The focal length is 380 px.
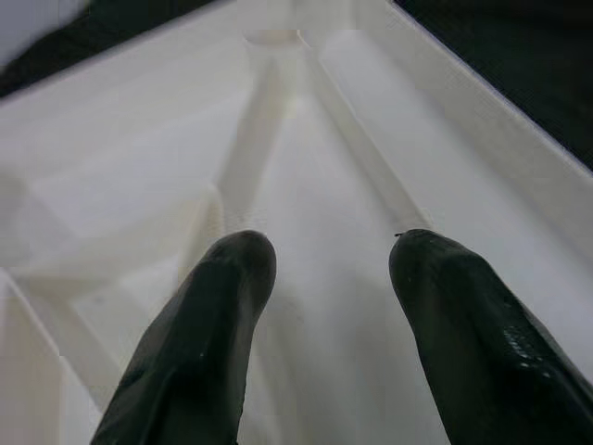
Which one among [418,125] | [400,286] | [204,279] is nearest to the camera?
[204,279]

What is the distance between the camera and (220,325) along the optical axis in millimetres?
61

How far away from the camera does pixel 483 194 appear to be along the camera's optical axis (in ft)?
0.452

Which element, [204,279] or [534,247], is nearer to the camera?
[204,279]

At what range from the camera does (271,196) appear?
16.7cm

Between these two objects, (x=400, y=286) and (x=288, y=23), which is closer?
(x=400, y=286)

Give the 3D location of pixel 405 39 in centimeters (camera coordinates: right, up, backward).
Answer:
(4.9, 8.7, -17.6)

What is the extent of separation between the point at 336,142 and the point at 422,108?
1.70 inches

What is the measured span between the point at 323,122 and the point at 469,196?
8.7 centimetres

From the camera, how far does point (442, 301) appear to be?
0.232 ft

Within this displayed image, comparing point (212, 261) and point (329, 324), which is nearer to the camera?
point (212, 261)

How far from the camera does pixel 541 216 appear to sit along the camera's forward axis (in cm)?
12.4

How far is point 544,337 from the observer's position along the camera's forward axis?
6.1cm

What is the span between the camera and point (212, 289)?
0.216ft

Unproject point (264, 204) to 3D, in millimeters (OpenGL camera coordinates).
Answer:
(-16, 8, -163)

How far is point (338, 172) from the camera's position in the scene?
6.85 inches

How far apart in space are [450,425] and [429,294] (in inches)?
1.03

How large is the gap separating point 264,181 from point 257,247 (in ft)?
0.289

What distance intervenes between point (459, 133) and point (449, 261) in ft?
0.324

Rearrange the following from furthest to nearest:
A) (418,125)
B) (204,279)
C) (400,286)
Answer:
(418,125), (400,286), (204,279)

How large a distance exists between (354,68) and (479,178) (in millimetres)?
86

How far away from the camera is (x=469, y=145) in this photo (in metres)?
0.151

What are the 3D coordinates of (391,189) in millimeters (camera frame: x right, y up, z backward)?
(36, 13, -151)
